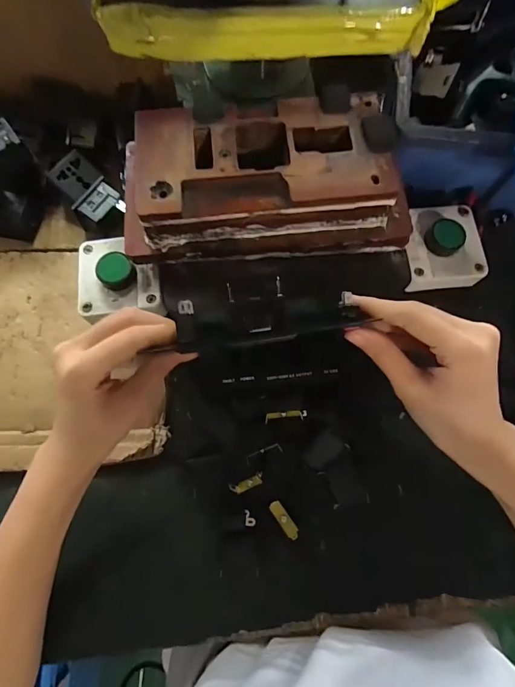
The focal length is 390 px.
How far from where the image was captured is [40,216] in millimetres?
376

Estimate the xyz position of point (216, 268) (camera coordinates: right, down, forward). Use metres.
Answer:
(-0.033, -0.059, 0.304)

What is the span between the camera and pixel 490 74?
0.364 metres

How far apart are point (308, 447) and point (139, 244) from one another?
0.207m

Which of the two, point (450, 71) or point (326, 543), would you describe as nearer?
point (326, 543)

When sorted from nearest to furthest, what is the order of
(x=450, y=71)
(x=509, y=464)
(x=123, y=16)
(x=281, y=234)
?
(x=123, y=16) < (x=509, y=464) < (x=281, y=234) < (x=450, y=71)

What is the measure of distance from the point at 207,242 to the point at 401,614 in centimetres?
32.1

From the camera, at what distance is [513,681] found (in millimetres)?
201

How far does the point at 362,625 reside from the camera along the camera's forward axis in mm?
294

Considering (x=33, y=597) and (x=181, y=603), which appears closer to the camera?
(x=33, y=597)

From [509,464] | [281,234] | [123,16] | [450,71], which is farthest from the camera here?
[450,71]

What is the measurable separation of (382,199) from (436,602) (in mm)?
307

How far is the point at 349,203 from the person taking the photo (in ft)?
0.869

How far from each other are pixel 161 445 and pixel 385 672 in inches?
8.31

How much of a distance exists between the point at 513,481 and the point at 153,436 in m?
0.263

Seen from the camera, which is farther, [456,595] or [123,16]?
[456,595]

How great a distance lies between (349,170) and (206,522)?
0.285 m

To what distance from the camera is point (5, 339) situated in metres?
0.349

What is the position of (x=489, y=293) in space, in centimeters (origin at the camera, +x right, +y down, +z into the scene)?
(22.0, -4.8, 36.7)

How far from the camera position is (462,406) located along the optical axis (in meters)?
0.229

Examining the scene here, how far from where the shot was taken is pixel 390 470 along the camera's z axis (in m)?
0.317

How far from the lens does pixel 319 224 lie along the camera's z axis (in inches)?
11.38

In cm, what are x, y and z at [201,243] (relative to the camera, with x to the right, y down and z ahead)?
(-4.2, -7.5, 29.1)
